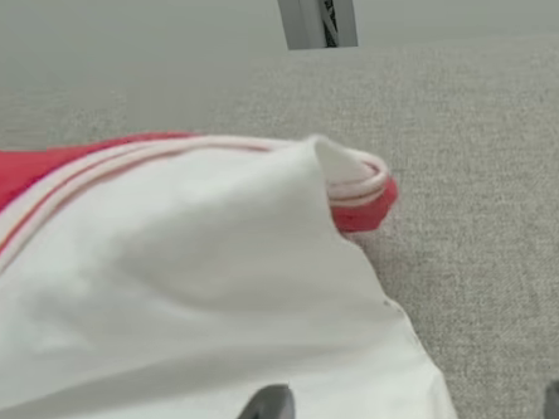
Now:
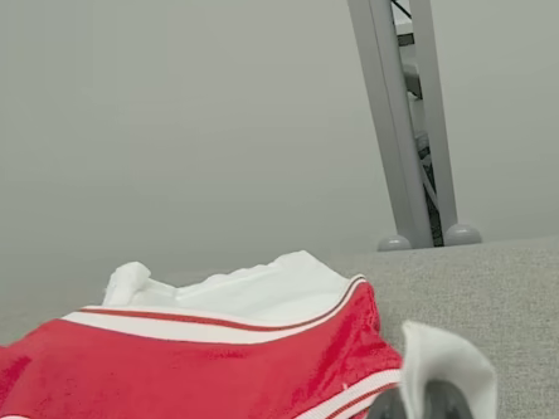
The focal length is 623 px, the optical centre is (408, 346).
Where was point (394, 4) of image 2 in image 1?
out of view
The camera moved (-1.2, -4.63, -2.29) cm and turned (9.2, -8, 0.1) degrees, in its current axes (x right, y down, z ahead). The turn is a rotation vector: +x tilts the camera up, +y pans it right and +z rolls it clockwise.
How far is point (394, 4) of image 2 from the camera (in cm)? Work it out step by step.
Match in image 1: out of view, so can't triangulate
Depth by eye ≈ 54.8 cm
